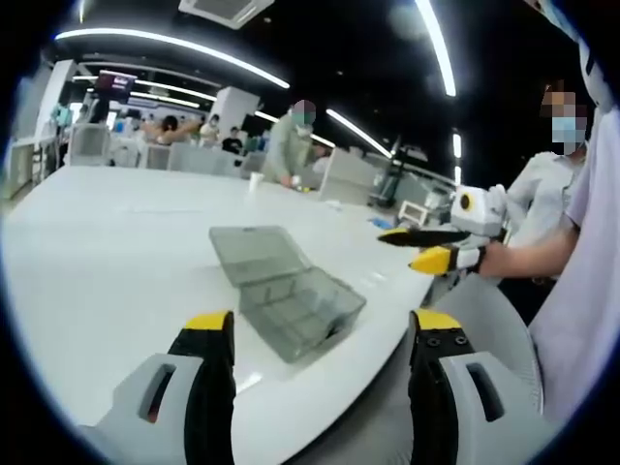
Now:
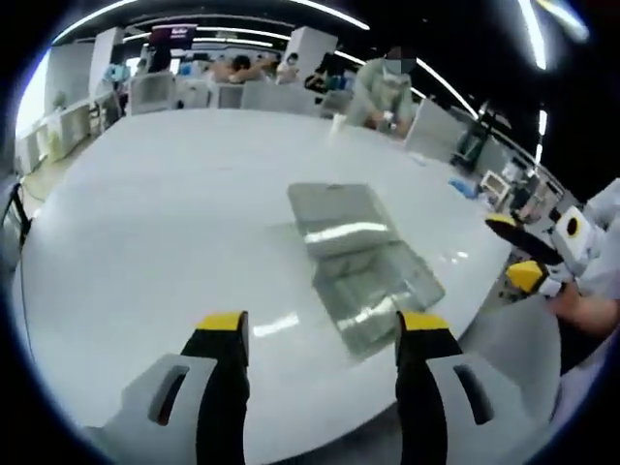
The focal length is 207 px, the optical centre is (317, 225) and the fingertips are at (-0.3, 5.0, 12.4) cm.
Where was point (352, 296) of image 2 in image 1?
[278, 318]
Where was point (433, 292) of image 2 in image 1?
[355, 302]
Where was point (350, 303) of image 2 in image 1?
[277, 324]
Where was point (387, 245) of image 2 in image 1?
[304, 273]
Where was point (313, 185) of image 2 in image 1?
[232, 228]
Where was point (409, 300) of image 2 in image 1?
[333, 314]
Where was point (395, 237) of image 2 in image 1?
[310, 265]
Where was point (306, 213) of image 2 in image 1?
[226, 251]
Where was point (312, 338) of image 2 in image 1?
[247, 356]
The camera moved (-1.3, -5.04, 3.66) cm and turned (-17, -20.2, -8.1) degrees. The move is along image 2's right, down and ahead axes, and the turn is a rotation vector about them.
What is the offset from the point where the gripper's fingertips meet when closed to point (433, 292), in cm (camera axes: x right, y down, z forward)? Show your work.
Match in image 1: (355, 302)
Lens distortion: too large to triangulate
Depth by eye ≈ 25.1 cm
Right of the camera ≈ 16.6 cm
Down from the camera ≈ 9.5 cm
From the fingertips = (right, down, depth) − fingertips = (16.6, 9.5, 25.1) − (-0.3, 5.0, 12.4) = (16.9, 4.5, 12.7) cm
If I closed now, would that point be between the fingertips? no
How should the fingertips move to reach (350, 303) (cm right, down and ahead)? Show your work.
Match in image 1: (277, 324)
Lens distortion: too large to triangulate
Depth by eye ≈ 25.7 cm
Right of the camera ≈ 4.3 cm
Down from the camera ≈ 10.3 cm
From the fingertips = (right, down, depth) − fingertips = (4.3, 10.3, 25.7) − (-0.3, 5.0, 12.4) = (4.6, 5.3, 13.3) cm
If I closed now, would that point be between the fingertips? no
